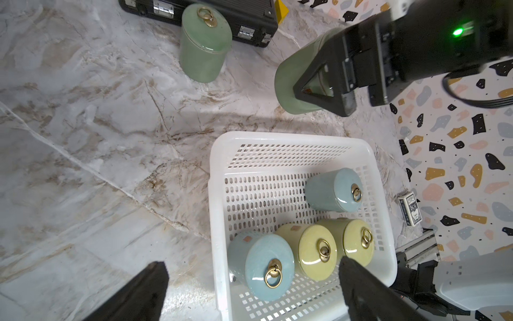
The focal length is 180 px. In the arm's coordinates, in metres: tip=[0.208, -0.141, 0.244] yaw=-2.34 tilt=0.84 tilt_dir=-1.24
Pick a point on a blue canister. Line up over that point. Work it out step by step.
Blue canister: pixel (260, 256)
Spot straight below the gripper: (190, 233)
Gap right in the picture ≈ 0.079 m
Gap up in the picture ≈ -0.024 m
Picture right, in the arm's axes = (cos(yaw), sin(yaw)) = (cos(-2.34), sin(-2.34)) = (-0.696, -0.718)
Picture up, in the arm's axes = (-sin(yaw), cos(yaw)) = (0.718, -0.696)
Move = gap right * picture right + gap up * picture up = 0.079 * (-0.696, -0.718) + (-0.024) * (0.718, -0.696) = (-0.072, -0.040) m
Goal = tip + move = (0.208, -0.141) + (-0.072, -0.040) = (0.136, -0.181) m
Distance to move = sqrt((-0.072)^2 + (-0.040)^2) = 0.082 m
Already lined up (within 0.02 m)? 0.082 >= 0.02, so no
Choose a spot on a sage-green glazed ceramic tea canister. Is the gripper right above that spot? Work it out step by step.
Sage-green glazed ceramic tea canister: pixel (205, 40)
Spot straight below the gripper: (190, 233)
Gap right in the picture ≈ -0.012 m, ignoring height (the point only appears right of the landing spot because of the viewpoint)
Gap up in the picture ≈ 0.267 m
Picture right, in the arm's axes = (cos(yaw), sin(yaw)) = (cos(-2.34), sin(-2.34)) = (-0.696, -0.718)
Picture up, in the arm's axes = (-sin(yaw), cos(yaw)) = (0.718, -0.696)
Move = gap right * picture right + gap up * picture up = -0.012 * (-0.696, -0.718) + 0.267 * (0.718, -0.696) = (0.200, -0.177) m
Goal = tip + move = (0.208, -0.141) + (0.200, -0.177) = (0.408, -0.318) m
Distance to move = sqrt(0.200^2 + (-0.177)^2) = 0.267 m
Lined up (within 0.02 m)? 0.267 >= 0.02, so no
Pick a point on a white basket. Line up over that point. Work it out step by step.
White basket: pixel (262, 165)
Spot straight below the gripper: (190, 233)
Gap right in the picture ≈ 0.119 m
Gap up in the picture ≈ 0.113 m
Picture right, in the arm's axes = (cos(yaw), sin(yaw)) = (cos(-2.34), sin(-2.34)) = (-0.696, -0.718)
Picture up, in the arm's axes = (-sin(yaw), cos(yaw)) = (0.718, -0.696)
Move = gap right * picture right + gap up * picture up = 0.119 * (-0.696, -0.718) + 0.113 * (0.718, -0.696) = (-0.002, -0.164) m
Goal = tip + move = (0.208, -0.141) + (-0.002, -0.164) = (0.206, -0.305) m
Distance to move = sqrt((-0.002)^2 + (-0.164)^2) = 0.164 m
Already lined up (within 0.02 m)? 0.164 >= 0.02, so no
